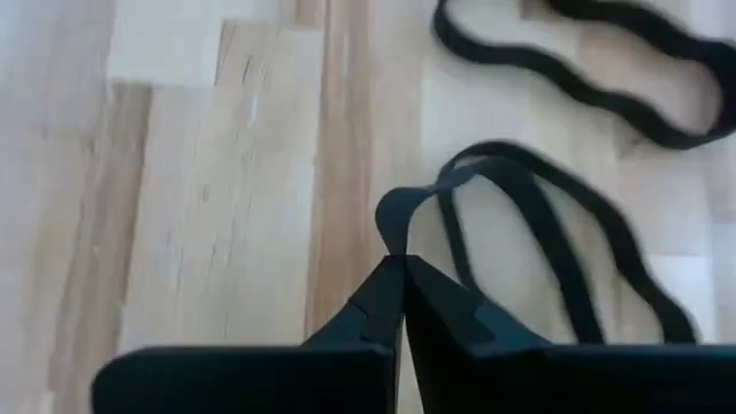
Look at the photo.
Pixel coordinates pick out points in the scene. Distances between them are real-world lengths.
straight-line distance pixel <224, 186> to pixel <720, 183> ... 22.4 centimetres
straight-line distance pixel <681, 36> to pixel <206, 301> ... 24.4 centimetres
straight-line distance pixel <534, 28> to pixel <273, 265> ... 16.0 centimetres
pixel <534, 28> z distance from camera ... 17.4 centimetres
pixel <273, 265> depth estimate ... 14.7 centimetres
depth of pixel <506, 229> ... 15.9 centimetres
